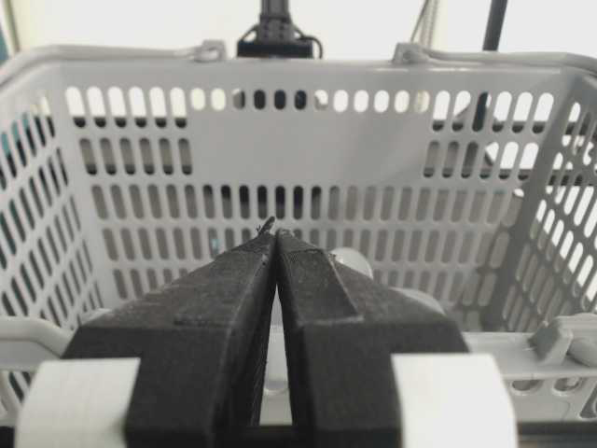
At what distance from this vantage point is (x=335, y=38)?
112.3 centimetres

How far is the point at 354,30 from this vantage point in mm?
1117

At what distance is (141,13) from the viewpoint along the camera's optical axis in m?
1.087

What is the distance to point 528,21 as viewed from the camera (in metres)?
1.208

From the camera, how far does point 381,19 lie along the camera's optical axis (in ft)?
3.637

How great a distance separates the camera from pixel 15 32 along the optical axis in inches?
43.06

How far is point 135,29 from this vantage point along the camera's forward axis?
3.613ft

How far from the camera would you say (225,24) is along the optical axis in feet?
3.605

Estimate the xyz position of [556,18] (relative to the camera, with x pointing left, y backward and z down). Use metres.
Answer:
(-0.549, -1.206, -0.412)

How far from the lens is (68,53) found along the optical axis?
0.379 meters

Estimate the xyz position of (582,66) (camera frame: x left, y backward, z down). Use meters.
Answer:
(-0.195, -0.390, -0.101)
